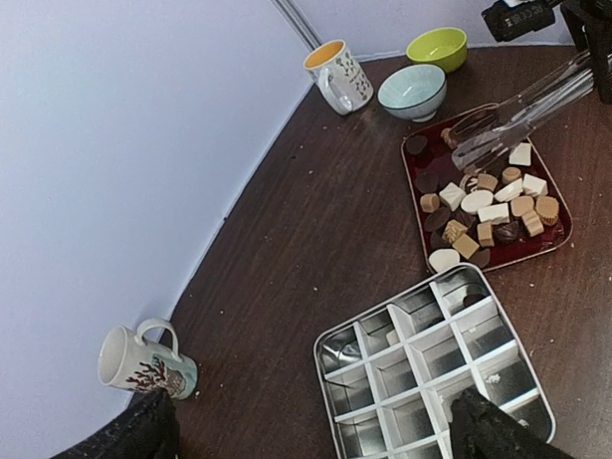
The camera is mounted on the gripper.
1. Give me the range from the camera to the point at <228, 81>. Measure in centimeters. Use a full sentence.
The z-distance from the camera to the point at <228, 81> is 64.5 centimetres.
2. how far is it the point at <282, 414> to the point at <59, 226>
Measure in centimeters. Use a full sentence.
The direct distance between the point at <282, 414> and the point at <59, 226> works out to 46.5 centimetres.
3. I want the depth gap: how far behind the point at <127, 426> is the point at <138, 172> in centimeters? Use a full sentence.
The extra depth of the point at <138, 172> over the point at <127, 426> is 48.8 centimetres.
4. How much distance separates the camera from the point at <282, 414> in centimeters? Use a full sentence.
The distance from the camera to the point at <282, 414> comes out to 36.5 centimetres.
5. Could you estimate how far the point at <385, 268> is from the camera in centimeters? Use a full sentence.
The point at <385, 268> lies at roughly 39.6 centimetres from the camera.
